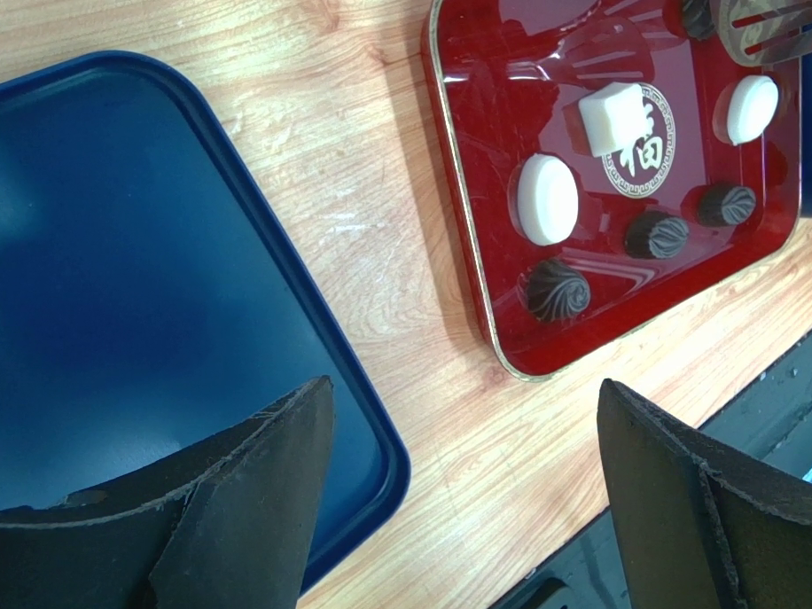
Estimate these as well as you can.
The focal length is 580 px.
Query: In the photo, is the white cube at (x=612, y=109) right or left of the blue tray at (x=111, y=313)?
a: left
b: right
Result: b: right
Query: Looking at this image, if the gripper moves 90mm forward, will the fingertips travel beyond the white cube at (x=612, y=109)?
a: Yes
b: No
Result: b: No
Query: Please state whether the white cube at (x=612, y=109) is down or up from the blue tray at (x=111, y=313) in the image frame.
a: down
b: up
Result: b: up
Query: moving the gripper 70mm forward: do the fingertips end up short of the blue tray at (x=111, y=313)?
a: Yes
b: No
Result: b: No
